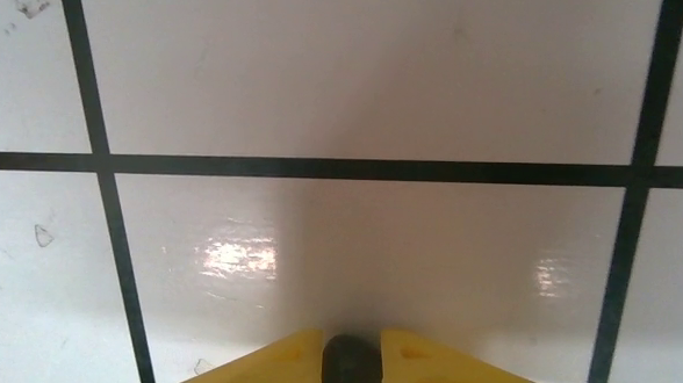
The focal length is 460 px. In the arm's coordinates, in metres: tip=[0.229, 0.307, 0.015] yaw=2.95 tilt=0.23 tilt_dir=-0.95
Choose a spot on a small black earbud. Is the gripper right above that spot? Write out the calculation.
Small black earbud: pixel (347, 381)
Where the gripper would land: (352, 355)
Gap right in the picture ≈ 0.000 m
Gap up in the picture ≈ -0.004 m
Picture right, in the arm's axes = (cos(yaw), sin(yaw)) = (cos(2.95), sin(2.95)) = (-0.982, 0.190)
Picture up, in the arm's axes = (-sin(yaw), cos(yaw)) = (-0.190, -0.982)
Move = gap right × picture right + gap up × picture up = 0.000 × (-0.982, 0.190) + (-0.004) × (-0.190, -0.982) = (0.001, 0.004) m
Goal = tip + move = (0.229, 0.307) + (0.001, 0.004) = (0.230, 0.311) m
Length of the move = √(0.001² + 0.004²) = 0.004 m
Lined up (within 0.02 m)? 0.004 < 0.02, so yes
